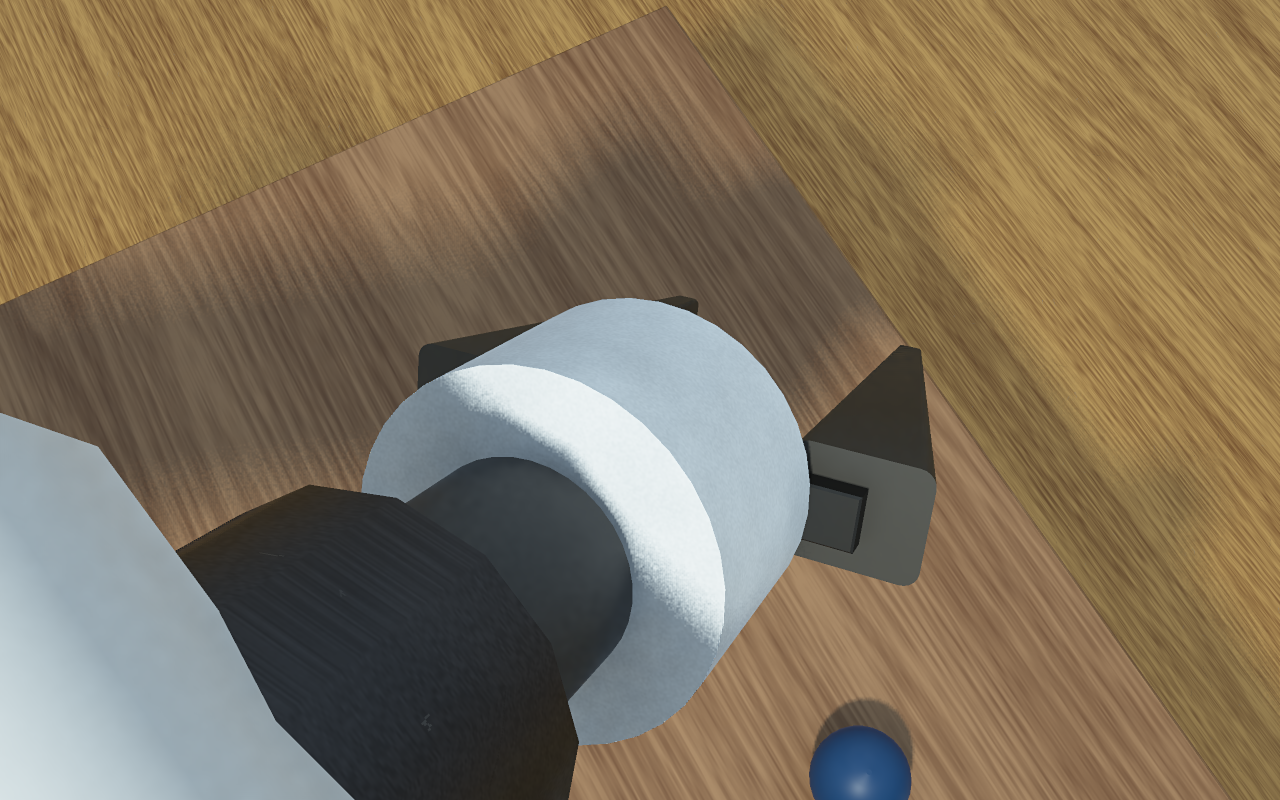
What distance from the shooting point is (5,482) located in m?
0.13

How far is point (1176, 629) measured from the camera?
136.3 cm

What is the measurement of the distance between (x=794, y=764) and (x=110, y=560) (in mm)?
427

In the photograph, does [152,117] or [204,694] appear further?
[152,117]

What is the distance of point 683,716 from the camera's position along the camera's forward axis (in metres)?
0.52

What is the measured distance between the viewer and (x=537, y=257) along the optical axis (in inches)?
23.86

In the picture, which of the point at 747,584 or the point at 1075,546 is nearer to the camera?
the point at 747,584

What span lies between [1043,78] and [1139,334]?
37.7 centimetres

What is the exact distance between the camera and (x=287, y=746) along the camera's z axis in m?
0.13

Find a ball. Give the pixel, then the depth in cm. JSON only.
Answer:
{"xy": [859, 767], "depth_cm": 47.8}

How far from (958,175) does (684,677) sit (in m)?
1.46

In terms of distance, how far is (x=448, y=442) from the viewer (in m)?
0.23

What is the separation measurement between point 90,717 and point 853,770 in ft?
1.33

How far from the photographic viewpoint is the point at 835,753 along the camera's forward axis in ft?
1.59

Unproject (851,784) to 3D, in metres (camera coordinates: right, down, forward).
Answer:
(0.080, 0.146, 0.477)

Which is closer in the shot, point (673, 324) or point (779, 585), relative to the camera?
point (673, 324)

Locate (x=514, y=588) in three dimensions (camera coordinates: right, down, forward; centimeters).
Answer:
(-1.9, 2.8, 18.8)

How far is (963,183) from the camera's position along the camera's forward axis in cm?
157.9
